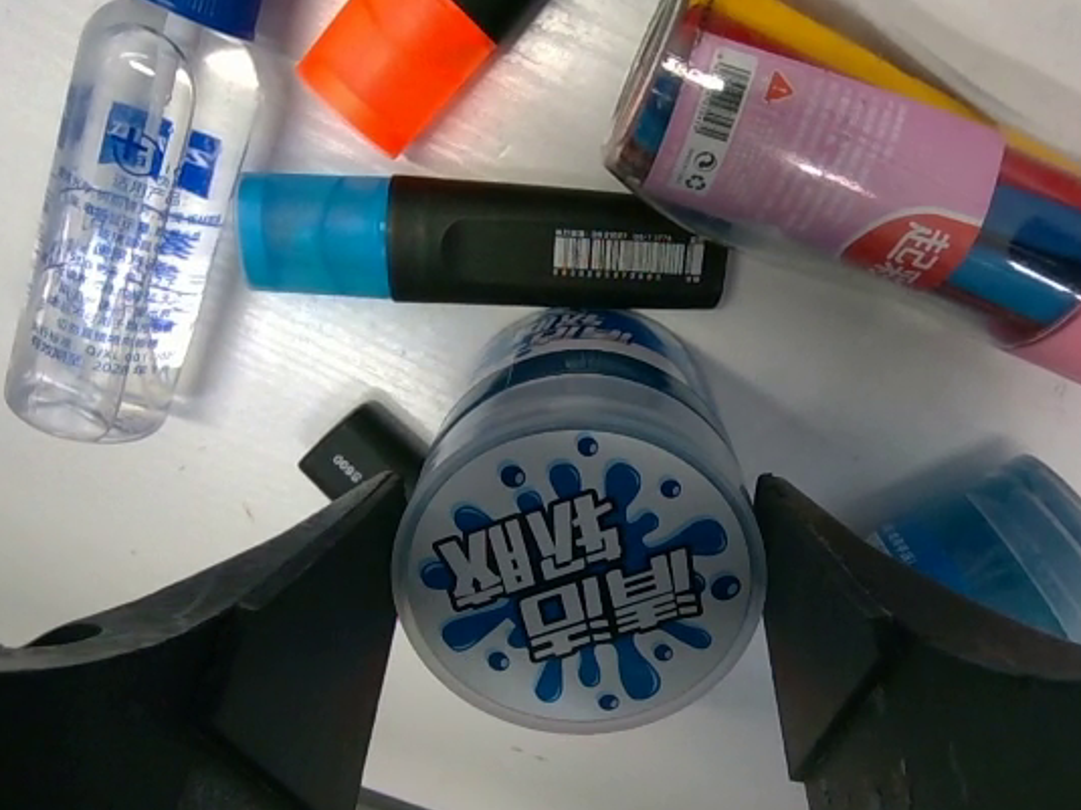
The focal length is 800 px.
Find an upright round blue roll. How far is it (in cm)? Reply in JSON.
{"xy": [578, 578], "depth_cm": 12.7}
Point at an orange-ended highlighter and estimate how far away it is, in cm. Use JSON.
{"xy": [421, 27], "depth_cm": 15.2}
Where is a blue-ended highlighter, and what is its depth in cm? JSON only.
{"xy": [494, 261], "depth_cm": 16.9}
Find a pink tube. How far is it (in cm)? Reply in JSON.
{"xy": [898, 168], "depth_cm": 13.7}
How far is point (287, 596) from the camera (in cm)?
9.2
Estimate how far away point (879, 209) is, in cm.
14.0
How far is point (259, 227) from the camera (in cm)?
16.3
